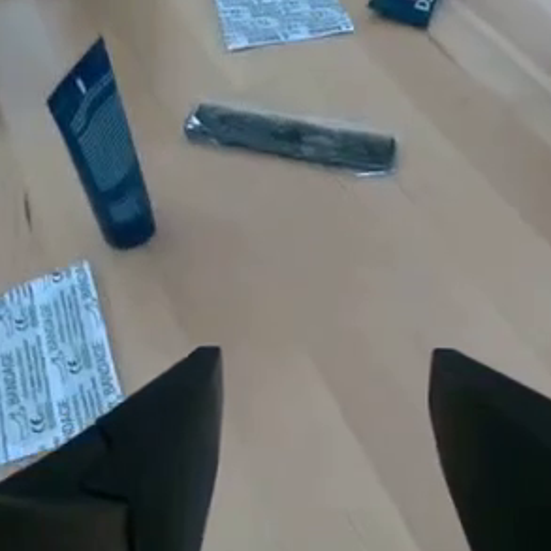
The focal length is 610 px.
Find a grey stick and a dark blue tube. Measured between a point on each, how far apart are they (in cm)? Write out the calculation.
Grey stick: at (294, 138), depth ~ 36.5 cm
Dark blue tube: at (100, 143), depth ~ 26.7 cm
Difference across the image ~ 9.1 cm
Depth difference = 36.5 - 26.7 = 9.8 cm
Straight-line distance = sqrt(difference across the image**2 + depth difference**2) = sqrt(9.1**2 + 9.8**2) = 13.4 cm
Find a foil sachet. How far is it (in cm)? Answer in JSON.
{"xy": [21, 371], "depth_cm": 28.2}
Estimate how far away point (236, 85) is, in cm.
39.8
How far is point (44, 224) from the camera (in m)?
0.333
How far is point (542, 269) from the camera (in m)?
0.306
